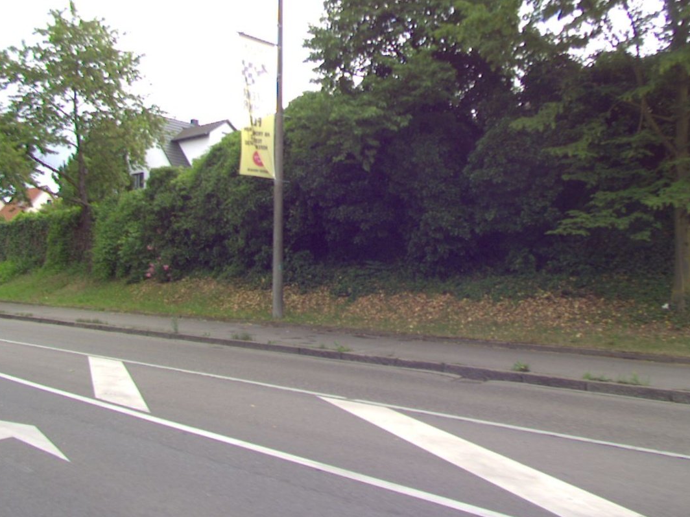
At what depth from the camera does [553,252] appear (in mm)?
15071

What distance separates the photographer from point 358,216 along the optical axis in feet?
55.7

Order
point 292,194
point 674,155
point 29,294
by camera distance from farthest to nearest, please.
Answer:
point 29,294
point 292,194
point 674,155

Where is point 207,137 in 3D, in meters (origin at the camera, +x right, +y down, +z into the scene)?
(-10.50, -9.00, 49.41)

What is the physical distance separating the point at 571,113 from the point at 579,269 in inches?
139

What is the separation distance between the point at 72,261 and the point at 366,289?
832 inches

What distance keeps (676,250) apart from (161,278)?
57.1 ft

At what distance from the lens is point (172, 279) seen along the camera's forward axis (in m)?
23.7

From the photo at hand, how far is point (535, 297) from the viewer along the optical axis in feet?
48.8

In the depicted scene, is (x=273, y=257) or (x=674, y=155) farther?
(x=273, y=257)

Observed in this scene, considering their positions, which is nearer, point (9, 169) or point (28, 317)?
point (28, 317)

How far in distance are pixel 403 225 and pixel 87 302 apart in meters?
13.4

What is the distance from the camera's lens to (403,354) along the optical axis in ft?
38.0

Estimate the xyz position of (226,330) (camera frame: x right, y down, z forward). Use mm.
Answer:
(-3003, 1754, 16399)

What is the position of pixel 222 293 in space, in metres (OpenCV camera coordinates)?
(-3.96, 1.09, 20.96)

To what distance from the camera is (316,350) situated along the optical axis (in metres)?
12.6

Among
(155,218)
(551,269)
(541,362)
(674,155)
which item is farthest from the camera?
(155,218)

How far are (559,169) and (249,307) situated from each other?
32.2 feet

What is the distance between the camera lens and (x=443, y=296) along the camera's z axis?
645 inches

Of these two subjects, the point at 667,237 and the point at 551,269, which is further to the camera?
the point at 551,269

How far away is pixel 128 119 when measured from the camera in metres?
28.8

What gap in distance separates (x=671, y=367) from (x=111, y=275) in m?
23.3

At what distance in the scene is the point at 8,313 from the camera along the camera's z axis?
23.2 m
